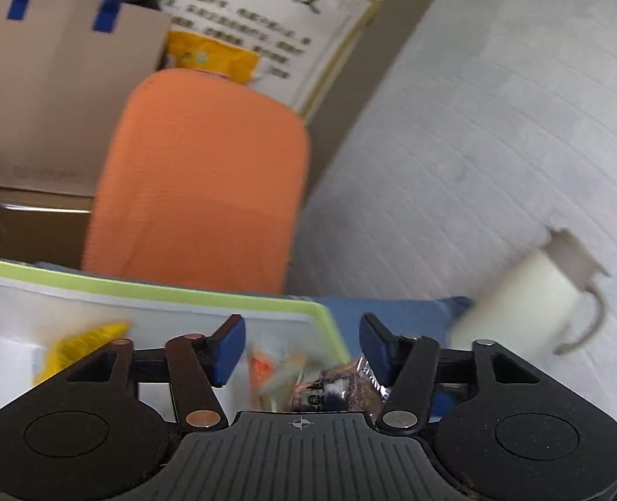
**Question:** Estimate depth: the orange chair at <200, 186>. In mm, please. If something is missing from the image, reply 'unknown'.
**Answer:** Roughly 529 millimetres from the viewpoint.

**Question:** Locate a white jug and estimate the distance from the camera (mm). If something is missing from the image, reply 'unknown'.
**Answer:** <532, 303>, 379 millimetres

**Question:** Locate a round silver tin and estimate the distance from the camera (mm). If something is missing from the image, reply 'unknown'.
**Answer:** unknown

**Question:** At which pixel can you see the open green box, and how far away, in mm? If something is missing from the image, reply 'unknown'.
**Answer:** <142, 287>, 205 millimetres

